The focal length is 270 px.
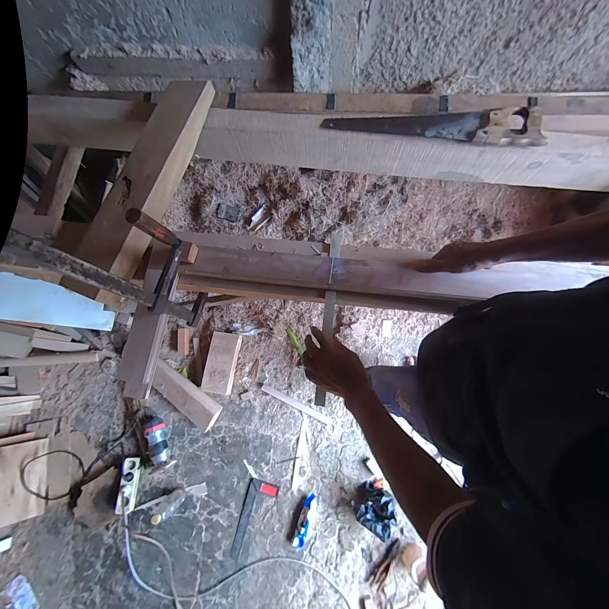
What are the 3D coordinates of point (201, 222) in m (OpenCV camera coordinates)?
(-0.470, -0.374, 1.245)

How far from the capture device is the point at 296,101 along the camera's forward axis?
793 millimetres

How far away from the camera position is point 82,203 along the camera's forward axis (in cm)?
122.4

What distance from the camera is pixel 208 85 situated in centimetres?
65.5

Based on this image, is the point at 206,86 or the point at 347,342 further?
the point at 347,342

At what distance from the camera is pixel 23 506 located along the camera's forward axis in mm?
1117

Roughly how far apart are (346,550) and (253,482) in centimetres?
44.8

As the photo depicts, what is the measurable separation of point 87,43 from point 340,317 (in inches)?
47.99

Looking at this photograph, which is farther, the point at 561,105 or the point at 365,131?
the point at 561,105

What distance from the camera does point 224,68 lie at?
824mm

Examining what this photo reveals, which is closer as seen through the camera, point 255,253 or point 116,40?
point 255,253

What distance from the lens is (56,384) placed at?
1.265 meters

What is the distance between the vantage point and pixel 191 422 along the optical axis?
121.3 centimetres

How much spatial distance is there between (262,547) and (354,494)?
41.8cm

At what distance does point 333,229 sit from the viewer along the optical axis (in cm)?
112.6

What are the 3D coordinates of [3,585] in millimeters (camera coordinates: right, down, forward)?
(-1205, 1125, 1092)

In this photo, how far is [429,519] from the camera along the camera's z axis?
32.5 cm

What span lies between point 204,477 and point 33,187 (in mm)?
1447

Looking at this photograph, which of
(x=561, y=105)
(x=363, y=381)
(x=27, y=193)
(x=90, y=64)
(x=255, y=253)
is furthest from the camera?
(x=27, y=193)

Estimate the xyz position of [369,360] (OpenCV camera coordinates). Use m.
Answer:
(0.295, 0.256, 1.243)

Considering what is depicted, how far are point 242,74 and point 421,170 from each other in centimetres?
61.9

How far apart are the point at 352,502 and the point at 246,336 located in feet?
2.621

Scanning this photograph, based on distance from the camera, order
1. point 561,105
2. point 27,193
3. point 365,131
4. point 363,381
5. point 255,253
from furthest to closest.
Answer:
point 27,193, point 561,105, point 365,131, point 255,253, point 363,381
